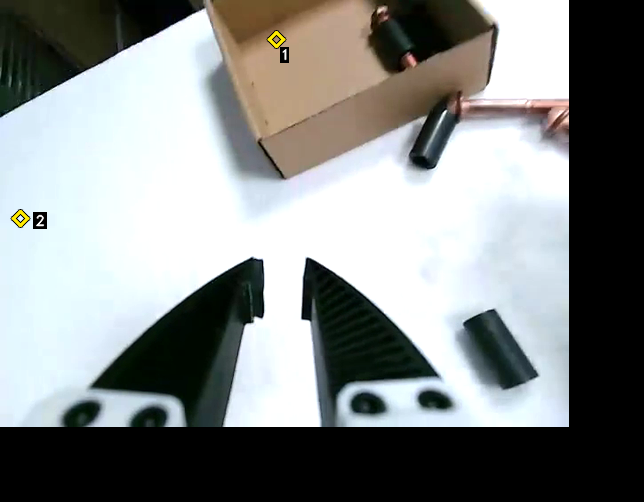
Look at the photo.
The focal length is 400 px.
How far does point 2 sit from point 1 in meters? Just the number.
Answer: 0.276
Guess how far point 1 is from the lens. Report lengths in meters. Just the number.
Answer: 0.347
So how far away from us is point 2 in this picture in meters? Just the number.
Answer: 0.360
